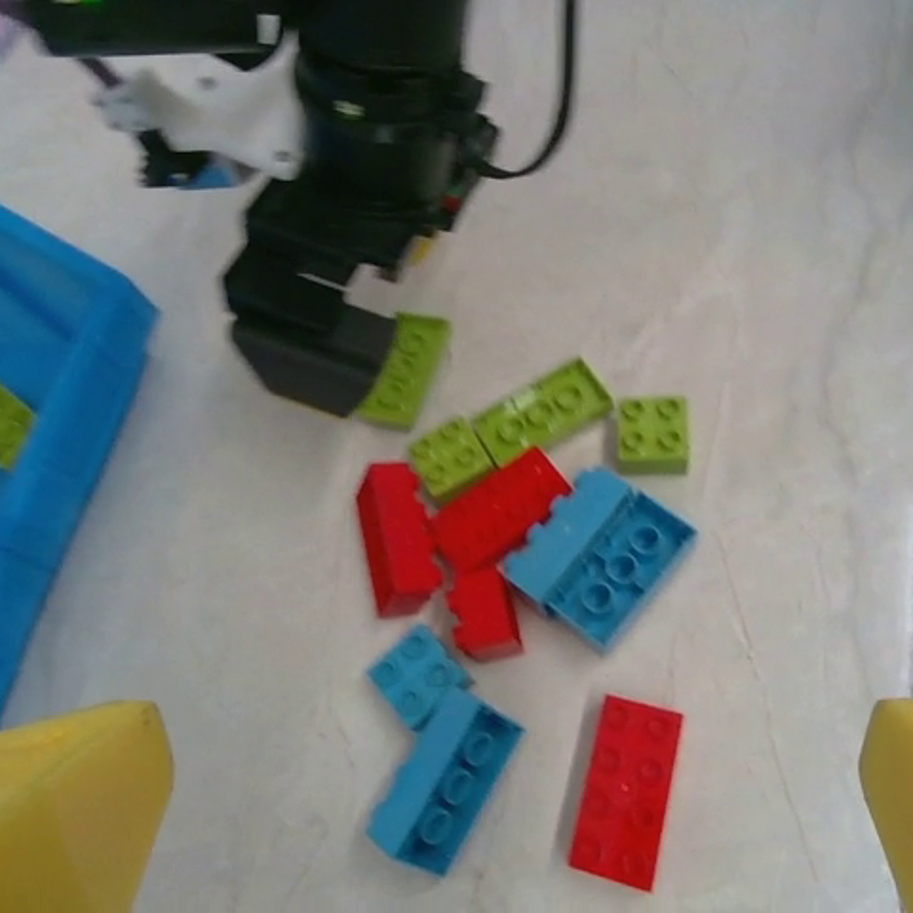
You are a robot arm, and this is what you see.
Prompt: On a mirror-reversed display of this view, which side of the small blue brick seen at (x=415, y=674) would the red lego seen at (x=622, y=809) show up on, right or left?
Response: left

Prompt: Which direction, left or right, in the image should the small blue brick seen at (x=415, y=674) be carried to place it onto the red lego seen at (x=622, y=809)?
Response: right

